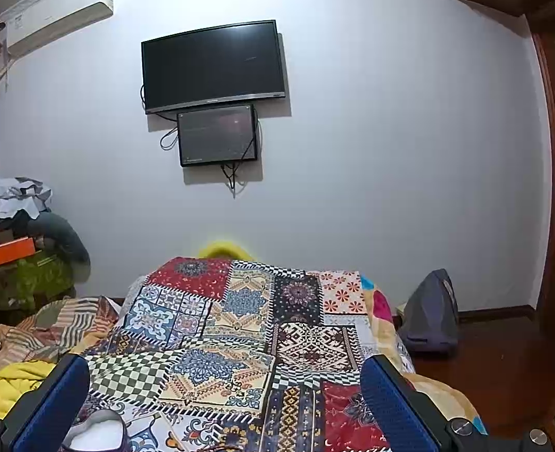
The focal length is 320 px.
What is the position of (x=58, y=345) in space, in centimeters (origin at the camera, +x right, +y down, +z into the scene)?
(-74.3, 39.8, 85.5)

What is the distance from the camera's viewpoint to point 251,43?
4.685 feet

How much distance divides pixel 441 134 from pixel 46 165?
91.26 inches

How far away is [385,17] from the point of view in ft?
4.71

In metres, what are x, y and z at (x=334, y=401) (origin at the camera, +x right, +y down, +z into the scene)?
(0.094, 0.254, 0.419)

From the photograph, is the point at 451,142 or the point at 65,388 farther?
the point at 451,142

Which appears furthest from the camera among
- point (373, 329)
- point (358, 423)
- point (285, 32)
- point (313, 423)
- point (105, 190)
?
point (105, 190)

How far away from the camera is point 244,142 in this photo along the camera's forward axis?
1.51 meters

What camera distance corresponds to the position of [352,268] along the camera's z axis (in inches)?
66.48

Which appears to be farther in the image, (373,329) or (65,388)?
(373,329)

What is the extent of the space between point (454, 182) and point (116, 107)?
1.90 m

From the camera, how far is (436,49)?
1454 millimetres

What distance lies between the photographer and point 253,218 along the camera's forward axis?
1657 millimetres

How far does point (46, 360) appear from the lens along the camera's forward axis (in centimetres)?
72.0

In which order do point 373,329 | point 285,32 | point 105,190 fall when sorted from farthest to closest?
point 105,190
point 285,32
point 373,329

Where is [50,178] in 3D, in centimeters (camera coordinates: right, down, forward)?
(-138.6, -34.7, 162.3)

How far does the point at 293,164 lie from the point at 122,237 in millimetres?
1036

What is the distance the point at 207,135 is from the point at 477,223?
1557mm

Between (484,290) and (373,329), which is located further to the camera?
(484,290)

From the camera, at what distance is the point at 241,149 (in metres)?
1.52

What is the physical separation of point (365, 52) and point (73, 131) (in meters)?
1.70

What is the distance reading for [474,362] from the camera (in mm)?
1316

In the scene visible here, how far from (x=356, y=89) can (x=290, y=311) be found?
1217 mm
